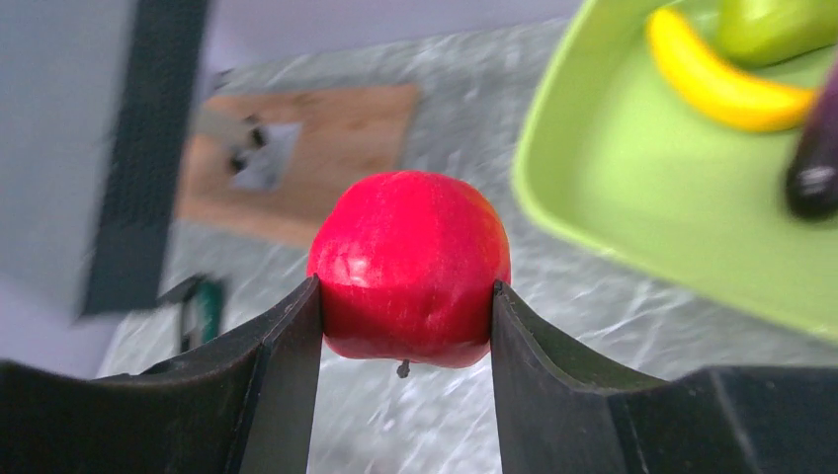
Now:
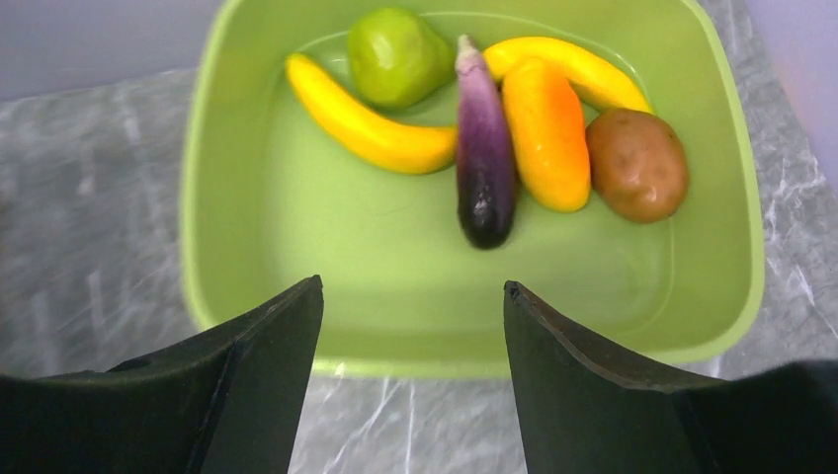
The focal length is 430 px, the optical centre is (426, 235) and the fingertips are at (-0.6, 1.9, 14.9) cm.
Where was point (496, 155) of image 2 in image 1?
out of view
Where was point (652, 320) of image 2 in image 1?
out of view
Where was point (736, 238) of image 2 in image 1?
out of view
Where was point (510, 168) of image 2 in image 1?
out of view
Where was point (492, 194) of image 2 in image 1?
[833, 170]
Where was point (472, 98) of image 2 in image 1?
out of view
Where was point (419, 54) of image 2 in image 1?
[797, 5]
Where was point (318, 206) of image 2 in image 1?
[635, 141]
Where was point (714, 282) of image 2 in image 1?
out of view
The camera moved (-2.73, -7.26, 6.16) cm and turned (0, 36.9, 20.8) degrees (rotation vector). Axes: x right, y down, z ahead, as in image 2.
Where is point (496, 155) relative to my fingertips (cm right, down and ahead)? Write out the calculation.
Match in image 1: out of view, so can't triangulate
Estimated depth: about 30.3 cm
Right of the camera = (x - centre x) * depth / focal length = (496 - 426) * 30.3 / 430 = 4.9 cm
Down from the camera = (y - centre y) * depth / focal length = (155 - 235) * 30.3 / 430 = -5.6 cm
From the fingertips = (right, down, depth) - fingertips = (4.9, -5.6, 30.3) - (-0.6, 1.9, 14.9) = (5.5, -7.5, 15.4) cm
Would closing now pinch that exact spot? no
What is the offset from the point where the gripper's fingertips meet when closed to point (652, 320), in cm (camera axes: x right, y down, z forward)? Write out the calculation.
Match in image 1: out of view, so can't triangulate
Estimated depth: about 31.2 cm
Right of the camera: about 16.5 cm
Down from the camera: about 6.3 cm
From the fingertips = (right, down, depth) - fingertips = (16.5, 6.3, 31.2) - (-0.6, 1.9, 14.9) = (17.1, 4.4, 16.3) cm
Would closing now pinch that exact spot? no
